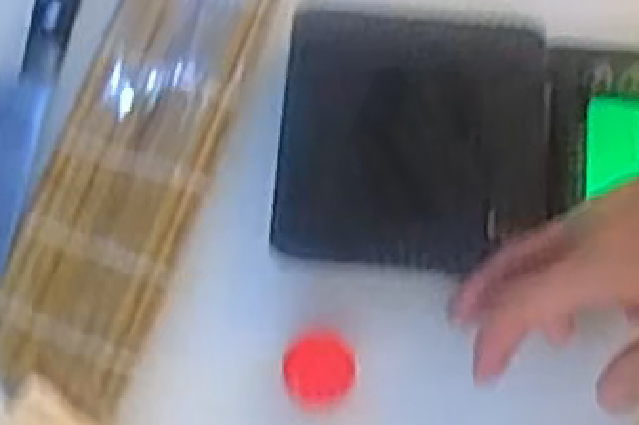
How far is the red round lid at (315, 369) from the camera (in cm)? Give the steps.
Edges: (319, 327), (319, 410)
Actual size ≈ 4.1 cm
Size in pixels = 410 − 327 = 83 px
Focal length ≈ 1180 px
Distance = focal length × actual size / size in pixels = 1180 × 4.1 / 83 = 58.3 cm
